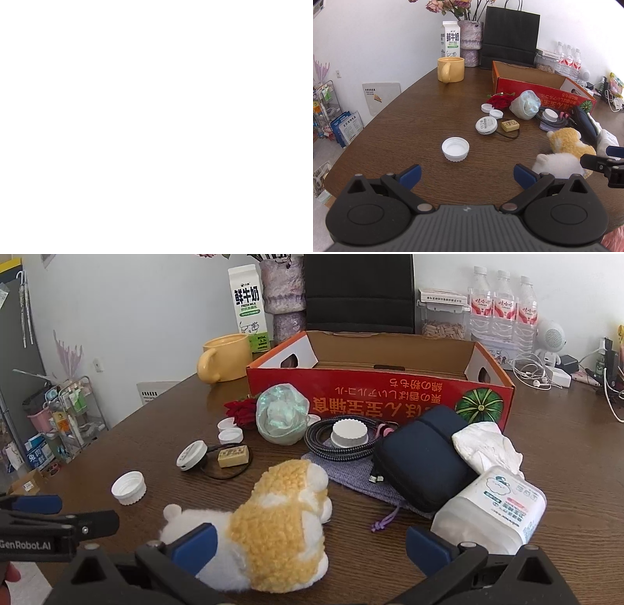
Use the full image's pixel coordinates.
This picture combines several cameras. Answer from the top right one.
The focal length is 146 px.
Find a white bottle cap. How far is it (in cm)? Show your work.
Location: (455, 149)
Edge pixels: (441, 149), (469, 149)
Size in the image = 469 − 441 = 28 px
Real size ≈ 4.1 cm
Distance = focal length × real size ÷ size in the image = 146 × 4.1 ÷ 28 = 21.4 cm
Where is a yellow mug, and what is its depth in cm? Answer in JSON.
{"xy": [450, 69], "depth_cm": 44.7}
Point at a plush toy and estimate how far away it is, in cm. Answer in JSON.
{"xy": [563, 155], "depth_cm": 16.8}
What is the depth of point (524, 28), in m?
0.50
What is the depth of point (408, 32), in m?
0.68
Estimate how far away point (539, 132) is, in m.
0.28
